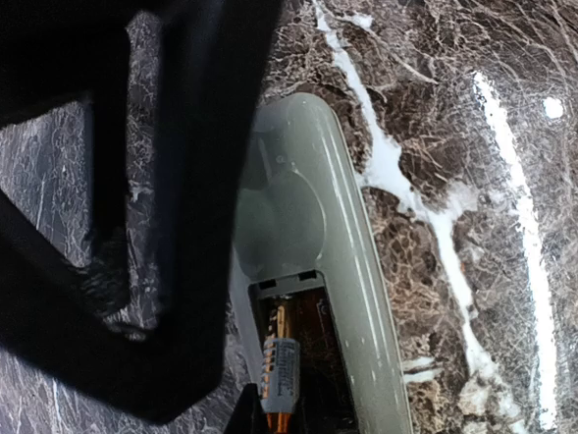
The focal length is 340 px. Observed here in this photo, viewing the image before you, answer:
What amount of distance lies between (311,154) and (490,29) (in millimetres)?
83

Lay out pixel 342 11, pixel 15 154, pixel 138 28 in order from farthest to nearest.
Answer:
pixel 15 154
pixel 138 28
pixel 342 11

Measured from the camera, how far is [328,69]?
11.4 centimetres

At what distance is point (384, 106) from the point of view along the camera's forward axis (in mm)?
107

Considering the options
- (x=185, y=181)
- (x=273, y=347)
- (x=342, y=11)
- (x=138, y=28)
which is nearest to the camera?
(x=185, y=181)

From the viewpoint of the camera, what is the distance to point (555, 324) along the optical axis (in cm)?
8.2

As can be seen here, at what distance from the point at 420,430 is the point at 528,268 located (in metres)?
0.065

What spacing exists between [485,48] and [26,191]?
0.278 metres

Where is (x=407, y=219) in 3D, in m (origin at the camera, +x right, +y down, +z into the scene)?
(0.038, 0.001, 0.102)

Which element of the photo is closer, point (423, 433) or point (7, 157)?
point (423, 433)

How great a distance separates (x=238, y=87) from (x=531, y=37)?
11.6 cm

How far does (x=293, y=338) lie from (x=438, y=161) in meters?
0.069

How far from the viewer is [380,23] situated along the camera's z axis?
0.353 feet

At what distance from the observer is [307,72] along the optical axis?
117 millimetres

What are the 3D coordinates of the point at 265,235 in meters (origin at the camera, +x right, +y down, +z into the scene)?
(-0.007, 0.005, 0.096)

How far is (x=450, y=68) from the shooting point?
0.098m

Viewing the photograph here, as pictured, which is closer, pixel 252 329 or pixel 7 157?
pixel 252 329

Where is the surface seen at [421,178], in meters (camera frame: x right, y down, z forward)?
(0.042, -0.012, 0.101)

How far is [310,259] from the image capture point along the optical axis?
0.298 ft

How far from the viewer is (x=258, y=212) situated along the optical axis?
97 mm

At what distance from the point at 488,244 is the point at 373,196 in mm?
41

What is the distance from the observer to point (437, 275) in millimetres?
98
